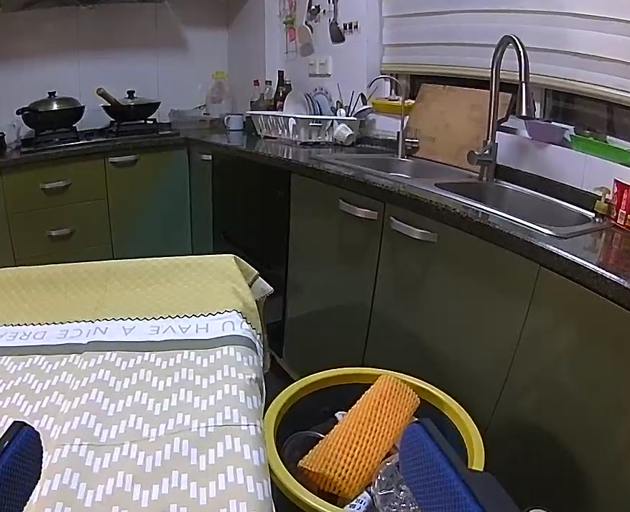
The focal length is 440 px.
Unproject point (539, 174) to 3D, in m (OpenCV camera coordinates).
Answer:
(0.679, -0.253, 1.187)

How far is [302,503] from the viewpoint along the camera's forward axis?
0.327 metres

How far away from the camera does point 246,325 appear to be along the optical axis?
504 millimetres

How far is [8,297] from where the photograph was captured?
19.52 inches

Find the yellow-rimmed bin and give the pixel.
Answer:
(281,482)

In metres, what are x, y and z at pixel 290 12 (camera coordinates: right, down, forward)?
(-0.061, -1.241, 2.021)

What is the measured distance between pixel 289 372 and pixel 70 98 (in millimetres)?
1616

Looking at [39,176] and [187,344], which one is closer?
[187,344]

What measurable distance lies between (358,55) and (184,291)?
154.3 cm

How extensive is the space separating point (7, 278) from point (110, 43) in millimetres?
2027

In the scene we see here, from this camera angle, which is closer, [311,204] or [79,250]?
[311,204]

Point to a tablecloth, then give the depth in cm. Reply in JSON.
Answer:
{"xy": [47, 407], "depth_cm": 32.6}

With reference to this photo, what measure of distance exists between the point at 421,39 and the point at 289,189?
0.847 m

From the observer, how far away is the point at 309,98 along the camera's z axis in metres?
1.862

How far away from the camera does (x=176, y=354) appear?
43.3cm

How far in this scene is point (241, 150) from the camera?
1.532m

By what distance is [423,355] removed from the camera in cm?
94.6

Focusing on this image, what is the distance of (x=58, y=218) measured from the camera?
5.602 feet

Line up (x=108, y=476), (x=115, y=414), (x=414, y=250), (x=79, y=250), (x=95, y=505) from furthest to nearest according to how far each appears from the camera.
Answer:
(x=79, y=250) > (x=414, y=250) > (x=115, y=414) > (x=108, y=476) > (x=95, y=505)
